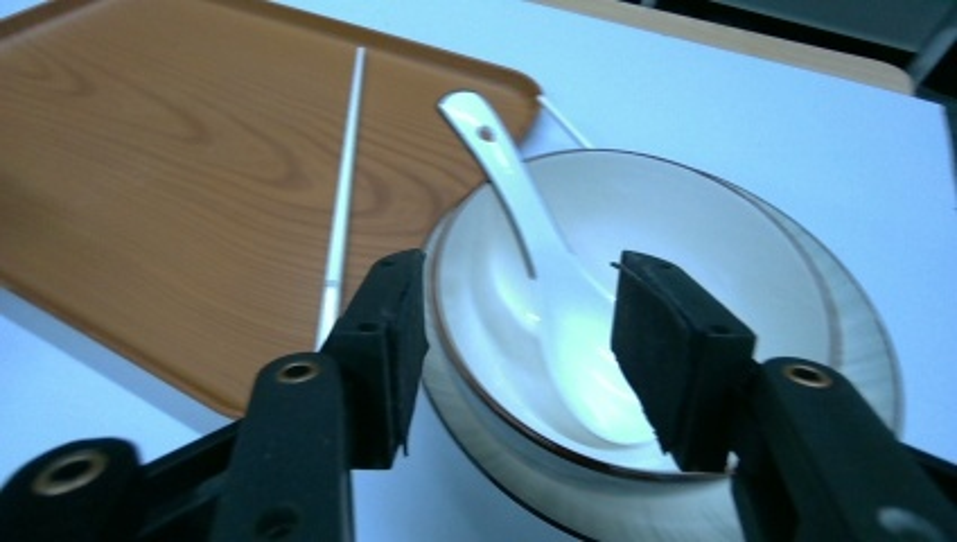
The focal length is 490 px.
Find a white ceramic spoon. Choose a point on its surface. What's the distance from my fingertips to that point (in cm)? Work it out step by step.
Where the fingertips would meet: at (516, 299), depth ~ 11.2 cm
White ceramic spoon: at (576, 310), depth ~ 17.1 cm
Ahead = object depth - fingertip depth = 17.1 - 11.2 = 5.9 cm
Right of the fingertips ~ 2.6 cm
Down from the fingertips ~ 0.7 cm
Distance = sqrt(ahead**2 + right**2 + down**2) = sqrt(5.9**2 + 2.6**2 + 0.7**2) = 6.5 cm
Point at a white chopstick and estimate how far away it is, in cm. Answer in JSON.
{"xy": [346, 161], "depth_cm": 27.7}
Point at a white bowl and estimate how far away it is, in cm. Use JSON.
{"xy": [628, 199], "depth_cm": 18.4}
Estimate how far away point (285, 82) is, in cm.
32.3
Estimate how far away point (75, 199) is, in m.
0.250
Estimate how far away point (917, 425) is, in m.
0.197
